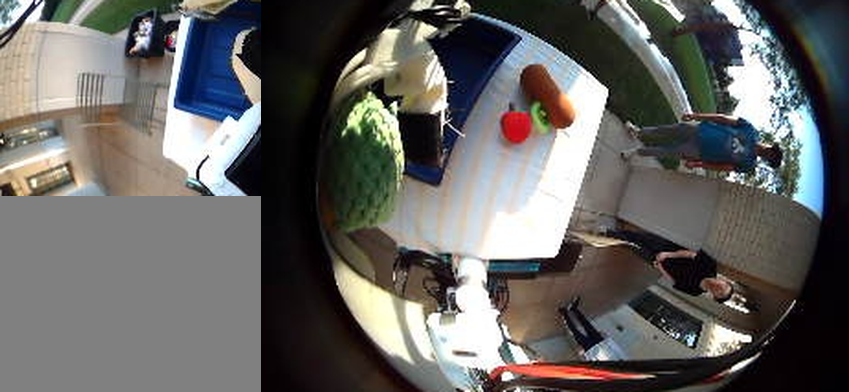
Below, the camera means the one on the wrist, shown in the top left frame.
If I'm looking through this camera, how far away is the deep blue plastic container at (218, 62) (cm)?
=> 30.7 centimetres.
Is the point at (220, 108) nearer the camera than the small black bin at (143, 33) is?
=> Yes.
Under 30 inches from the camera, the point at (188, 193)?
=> No.
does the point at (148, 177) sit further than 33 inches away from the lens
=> Yes.
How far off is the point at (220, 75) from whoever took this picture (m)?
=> 0.302 metres.
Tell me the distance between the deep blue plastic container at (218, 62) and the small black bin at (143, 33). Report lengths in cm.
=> 122.8 centimetres.
